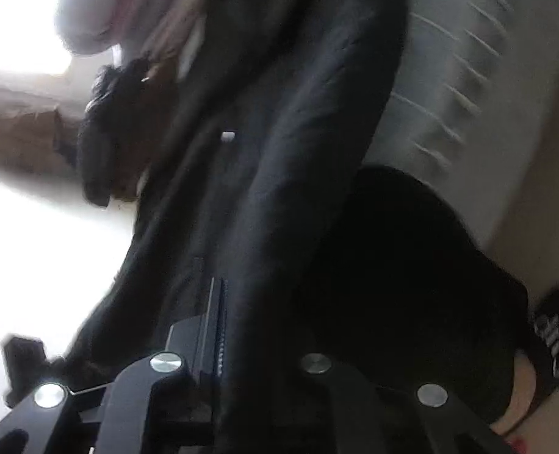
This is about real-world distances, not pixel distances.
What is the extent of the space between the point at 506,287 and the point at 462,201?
154 millimetres

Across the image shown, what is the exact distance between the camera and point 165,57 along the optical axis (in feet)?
3.43

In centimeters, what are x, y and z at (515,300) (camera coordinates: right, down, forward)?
(31.1, 10.1, 41.8)

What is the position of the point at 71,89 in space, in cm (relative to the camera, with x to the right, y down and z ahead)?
(-164.1, -107.6, 250.9)

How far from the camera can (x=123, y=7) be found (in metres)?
0.93

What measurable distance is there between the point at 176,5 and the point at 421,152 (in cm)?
97.6

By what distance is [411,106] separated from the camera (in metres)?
0.30

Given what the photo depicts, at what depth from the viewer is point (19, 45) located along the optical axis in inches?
85.52

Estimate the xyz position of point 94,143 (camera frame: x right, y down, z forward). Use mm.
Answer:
(-441, -195, 807)

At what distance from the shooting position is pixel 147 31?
1021 millimetres

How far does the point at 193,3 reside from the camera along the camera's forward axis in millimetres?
943

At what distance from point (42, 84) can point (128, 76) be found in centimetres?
221.8

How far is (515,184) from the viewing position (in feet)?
1.28

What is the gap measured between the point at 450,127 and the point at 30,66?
311.5 centimetres

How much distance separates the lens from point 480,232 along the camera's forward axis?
39.9cm

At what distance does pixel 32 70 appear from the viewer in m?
2.32

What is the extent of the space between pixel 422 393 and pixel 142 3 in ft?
3.93
